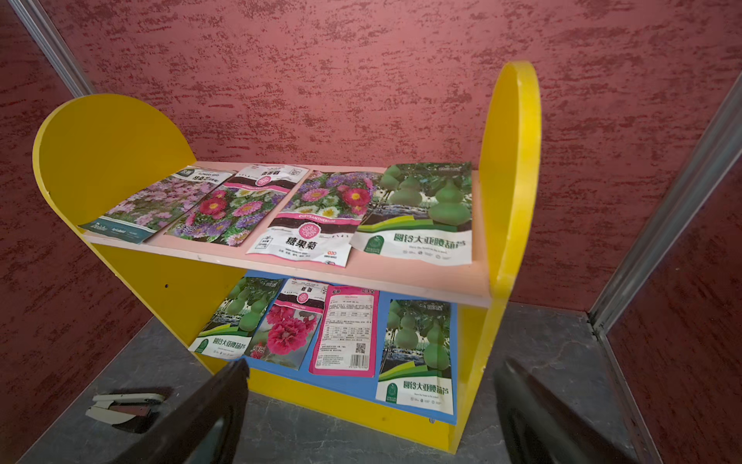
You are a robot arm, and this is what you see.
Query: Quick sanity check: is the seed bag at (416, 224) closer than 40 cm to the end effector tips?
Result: Yes.
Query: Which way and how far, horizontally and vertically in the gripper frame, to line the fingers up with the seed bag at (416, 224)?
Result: 5.1 cm to the right, then 3.3 cm down.
